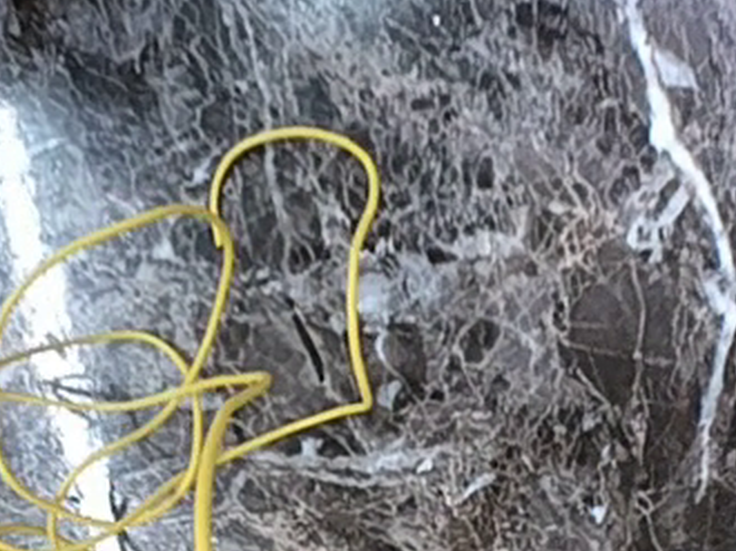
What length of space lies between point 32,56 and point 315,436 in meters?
0.127

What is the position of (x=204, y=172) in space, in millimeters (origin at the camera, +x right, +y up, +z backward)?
(-40, 26, -185)

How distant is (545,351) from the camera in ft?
0.587

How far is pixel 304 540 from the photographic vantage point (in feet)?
0.584

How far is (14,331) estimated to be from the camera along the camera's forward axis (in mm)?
185

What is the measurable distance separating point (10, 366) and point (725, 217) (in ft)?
0.616

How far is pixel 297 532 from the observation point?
0.178m

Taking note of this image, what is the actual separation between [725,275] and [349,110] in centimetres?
10.3

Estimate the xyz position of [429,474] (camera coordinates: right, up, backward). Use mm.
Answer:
(15, -47, -178)

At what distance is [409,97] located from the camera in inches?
7.26

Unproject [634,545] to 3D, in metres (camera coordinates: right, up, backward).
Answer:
(0.068, -0.065, -0.175)

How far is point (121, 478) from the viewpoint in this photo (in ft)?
0.594

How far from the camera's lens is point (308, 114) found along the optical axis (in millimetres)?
185

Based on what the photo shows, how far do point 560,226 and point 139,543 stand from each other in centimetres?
13.0

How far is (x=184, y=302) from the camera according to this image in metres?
0.183

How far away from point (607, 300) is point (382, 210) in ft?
0.192

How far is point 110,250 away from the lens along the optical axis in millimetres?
185

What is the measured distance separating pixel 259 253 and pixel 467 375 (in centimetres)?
5.8
